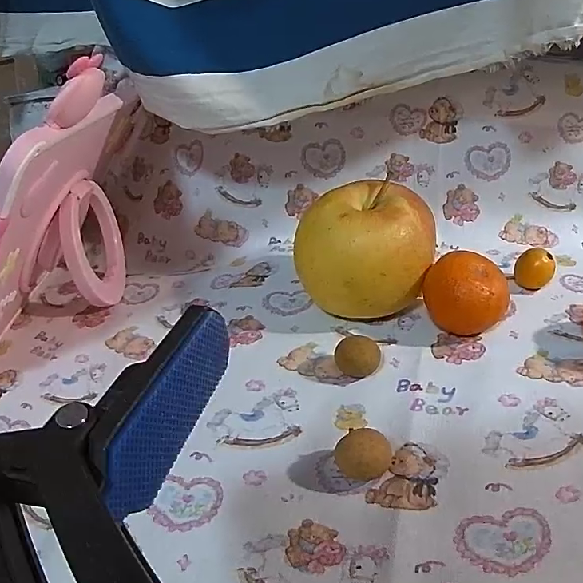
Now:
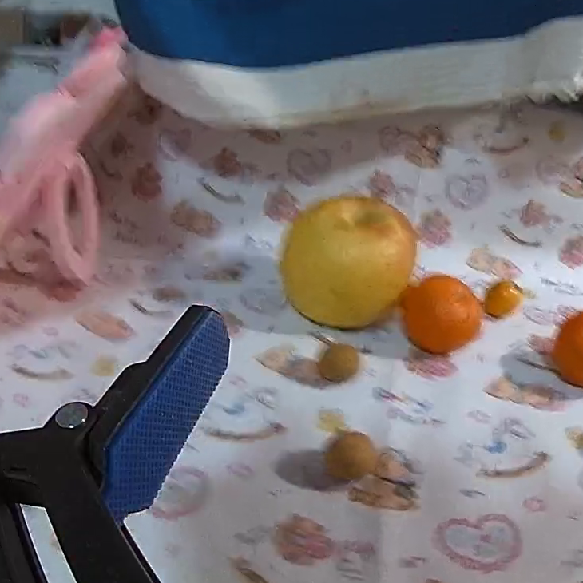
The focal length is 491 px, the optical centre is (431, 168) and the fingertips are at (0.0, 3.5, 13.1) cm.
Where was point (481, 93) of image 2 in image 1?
[482, 56]
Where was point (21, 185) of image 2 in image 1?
[28, 219]
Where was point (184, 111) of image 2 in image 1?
[183, 123]
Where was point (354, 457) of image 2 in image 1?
[363, 456]
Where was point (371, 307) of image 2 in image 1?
[387, 294]
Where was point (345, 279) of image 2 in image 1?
[354, 269]
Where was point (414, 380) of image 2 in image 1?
[440, 367]
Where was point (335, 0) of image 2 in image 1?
out of view
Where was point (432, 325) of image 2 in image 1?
[451, 306]
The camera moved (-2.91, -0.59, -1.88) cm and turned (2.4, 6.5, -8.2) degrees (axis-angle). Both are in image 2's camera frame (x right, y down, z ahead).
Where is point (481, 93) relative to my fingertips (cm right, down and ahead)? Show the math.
In image 1: (482, 56)
Lens distortion: small
With the camera's turn undone = (482, 56) rotated by (-2.4, -6.5, 8.2) degrees = (440, 82)
Parallax in x = 440 - 481 = -41 px
Pixels from centre = 440 - 431 = 9 px
Depth = (focal length * move right - pixels from centre * move ahead) / parallax = (491 * (-2.91) - 9 * (-1.88)) / (-41) = (-1428.81 - (-16.92)) / (-41) = -1411.89 / (-41) = 34.4 cm
Right of the camera = (x - centre x) * depth / focal length = (481 - 431) * 34.4 / 491 = 3.5 cm
Down from the camera = (y - centre y) * depth / focal length = (93 - 168) * 34.4 / 491 = -5.3 cm
From the fingertips = (right, down, depth) - fingertips = (3.5, -5.3, 34.4) - (0.0, 3.5, 13.1) = (3.5, -8.8, 21.3) cm
Between the fingers? no
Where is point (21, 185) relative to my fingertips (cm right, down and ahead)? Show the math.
In image 1: (28, 219)
Lens distortion: too large to triangulate
Estimated depth: about 20.6 cm
Right of the camera: about -23.3 cm
Down from the camera: about 1.0 cm
From the fingertips = (right, down, depth) - fingertips = (-23.3, 1.0, 20.6) - (0.0, 3.5, 13.1) = (-23.3, -2.5, 7.5) cm
Between the fingers? no
